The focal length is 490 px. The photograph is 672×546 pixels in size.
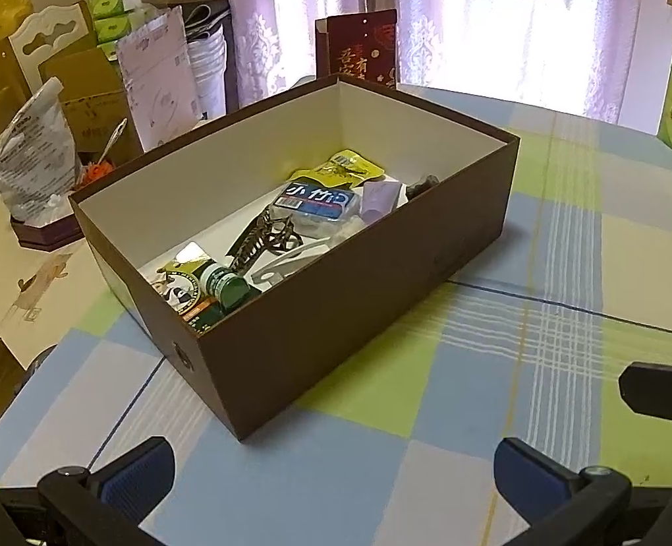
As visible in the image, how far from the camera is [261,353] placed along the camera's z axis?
30.8 cm

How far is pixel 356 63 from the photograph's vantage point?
2.104 feet

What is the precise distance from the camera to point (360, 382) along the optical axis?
0.379 m

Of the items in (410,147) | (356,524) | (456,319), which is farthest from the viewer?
(410,147)

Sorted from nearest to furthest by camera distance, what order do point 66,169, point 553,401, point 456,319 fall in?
point 553,401
point 456,319
point 66,169

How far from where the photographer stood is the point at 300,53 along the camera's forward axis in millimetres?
1674

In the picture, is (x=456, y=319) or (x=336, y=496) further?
(x=456, y=319)

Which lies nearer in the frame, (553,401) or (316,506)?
(316,506)

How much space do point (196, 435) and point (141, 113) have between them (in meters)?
1.093

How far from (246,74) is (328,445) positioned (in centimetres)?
172.1

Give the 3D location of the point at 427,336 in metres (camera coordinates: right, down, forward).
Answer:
(0.078, 0.053, 0.409)

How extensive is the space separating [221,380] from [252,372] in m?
0.025

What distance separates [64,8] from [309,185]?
1346mm

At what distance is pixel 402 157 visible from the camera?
1.823 ft

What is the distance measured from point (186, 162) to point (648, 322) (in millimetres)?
485

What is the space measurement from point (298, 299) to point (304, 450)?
11.3 cm

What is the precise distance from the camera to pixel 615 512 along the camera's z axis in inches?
2.88

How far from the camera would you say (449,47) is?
59.77 inches

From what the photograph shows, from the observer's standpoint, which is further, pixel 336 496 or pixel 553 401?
pixel 553 401

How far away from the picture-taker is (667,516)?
6.5 cm

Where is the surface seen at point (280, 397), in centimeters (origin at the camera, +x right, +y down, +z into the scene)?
(-4.1, 9.1, 35.1)

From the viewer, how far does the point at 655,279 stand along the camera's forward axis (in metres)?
0.446

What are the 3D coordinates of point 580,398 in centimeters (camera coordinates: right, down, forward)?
(19.7, 9.7, 35.2)
